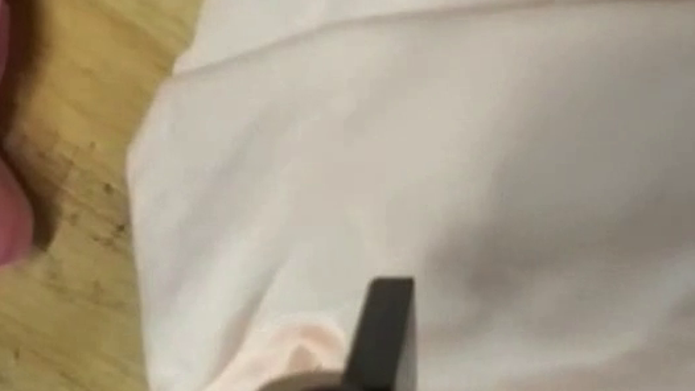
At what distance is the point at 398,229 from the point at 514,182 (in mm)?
26

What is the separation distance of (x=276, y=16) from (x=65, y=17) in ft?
0.280

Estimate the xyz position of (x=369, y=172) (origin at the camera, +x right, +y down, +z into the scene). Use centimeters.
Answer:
(0.5, -0.4, 18.8)

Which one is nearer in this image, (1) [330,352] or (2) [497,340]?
(2) [497,340]

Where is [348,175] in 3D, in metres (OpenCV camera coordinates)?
(0.000, -0.004, 0.191)

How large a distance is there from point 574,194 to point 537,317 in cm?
2.7

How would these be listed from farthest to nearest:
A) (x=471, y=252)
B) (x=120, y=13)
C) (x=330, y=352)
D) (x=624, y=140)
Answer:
1. (x=120, y=13)
2. (x=330, y=352)
3. (x=471, y=252)
4. (x=624, y=140)

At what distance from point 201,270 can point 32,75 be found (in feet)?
0.303

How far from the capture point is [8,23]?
0.276 metres

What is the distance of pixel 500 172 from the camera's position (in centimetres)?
17.6

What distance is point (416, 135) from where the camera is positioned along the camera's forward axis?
0.182 metres

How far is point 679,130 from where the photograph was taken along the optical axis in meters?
0.157

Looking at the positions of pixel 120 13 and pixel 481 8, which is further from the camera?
pixel 120 13

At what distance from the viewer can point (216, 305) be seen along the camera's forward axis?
0.733ft

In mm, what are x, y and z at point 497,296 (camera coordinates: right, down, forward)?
(29, 20, 185)

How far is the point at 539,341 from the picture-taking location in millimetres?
185

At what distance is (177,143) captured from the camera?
0.760ft

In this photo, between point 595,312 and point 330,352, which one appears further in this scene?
point 330,352

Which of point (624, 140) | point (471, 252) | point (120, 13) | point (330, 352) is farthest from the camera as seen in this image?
point (120, 13)

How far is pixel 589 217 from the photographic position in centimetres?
17.2

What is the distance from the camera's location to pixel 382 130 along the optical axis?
7.29 inches

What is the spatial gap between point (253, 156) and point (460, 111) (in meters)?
0.052
